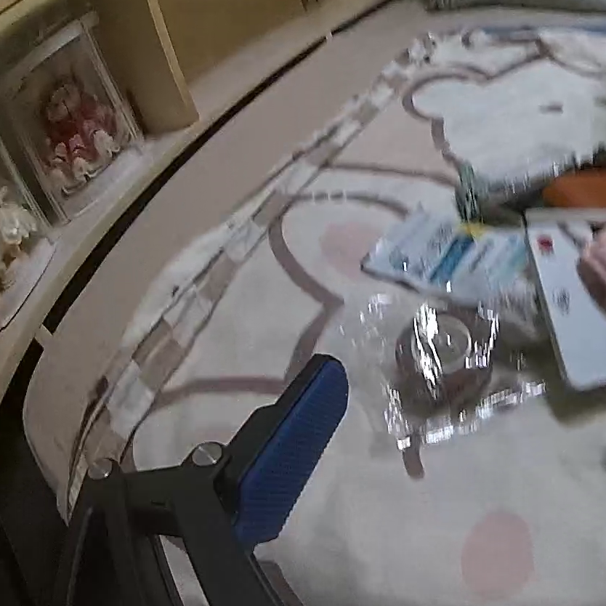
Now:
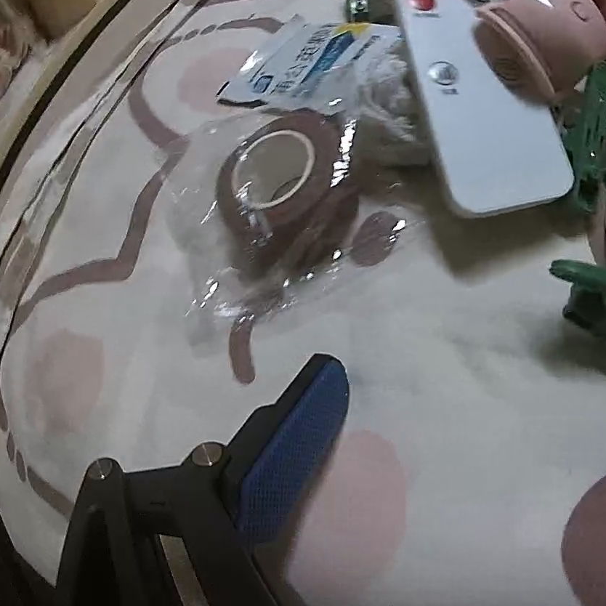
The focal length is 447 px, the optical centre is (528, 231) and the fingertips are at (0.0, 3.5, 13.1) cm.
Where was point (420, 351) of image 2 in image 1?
[538, 465]
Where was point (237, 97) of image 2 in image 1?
[379, 271]
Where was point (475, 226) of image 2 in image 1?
[577, 393]
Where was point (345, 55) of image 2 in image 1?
[469, 255]
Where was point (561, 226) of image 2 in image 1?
out of view
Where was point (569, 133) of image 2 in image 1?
out of view
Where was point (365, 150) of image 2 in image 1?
[502, 338]
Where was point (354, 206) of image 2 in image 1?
[491, 373]
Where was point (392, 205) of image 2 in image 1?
[514, 372]
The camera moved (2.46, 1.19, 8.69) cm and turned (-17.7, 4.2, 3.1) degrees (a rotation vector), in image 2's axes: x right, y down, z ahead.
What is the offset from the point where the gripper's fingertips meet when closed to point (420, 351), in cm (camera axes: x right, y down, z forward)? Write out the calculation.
Same point in image 1: (538, 465)
Lens distortion: too large to triangulate
Depth ~ 11.6 cm
Right of the camera ~ -3.0 cm
Down from the camera ~ 3.3 cm
From the fingertips = (right, down, depth) - fingertips = (-3.0, 3.3, 11.6) - (0.0, 3.5, 13.1) = (-3.0, -0.2, -1.5) cm
Between the fingers? maybe
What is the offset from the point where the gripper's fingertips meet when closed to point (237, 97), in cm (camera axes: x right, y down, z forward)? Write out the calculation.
Same point in image 1: (379, 271)
Lens distortion: too large to triangulate
Depth ~ 17.3 cm
Right of the camera ~ -13.9 cm
Down from the camera ~ -6.4 cm
From the fingertips = (right, down, depth) - fingertips = (-13.9, -6.4, 17.3) - (0.0, 3.5, 13.1) = (-13.9, -9.9, 4.2) cm
Between the fingers? no
